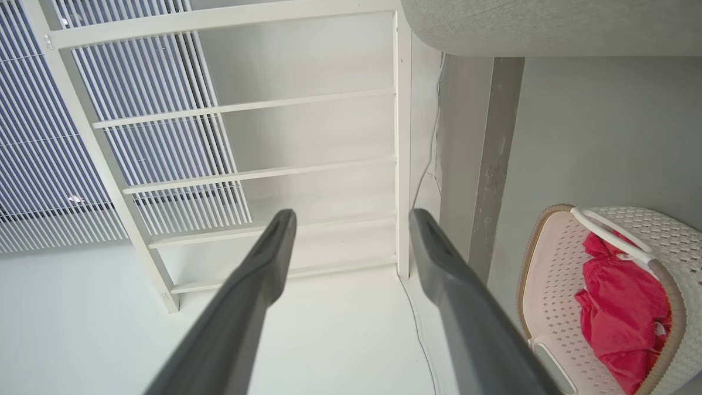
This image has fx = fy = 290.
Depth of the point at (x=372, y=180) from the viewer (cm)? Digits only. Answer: 110.0
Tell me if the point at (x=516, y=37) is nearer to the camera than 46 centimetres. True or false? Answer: True.
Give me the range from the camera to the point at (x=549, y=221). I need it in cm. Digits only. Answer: 43.7
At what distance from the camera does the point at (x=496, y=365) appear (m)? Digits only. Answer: 0.058
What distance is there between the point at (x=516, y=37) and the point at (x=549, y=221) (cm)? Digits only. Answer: 32.0
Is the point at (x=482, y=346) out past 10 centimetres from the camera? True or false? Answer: False.
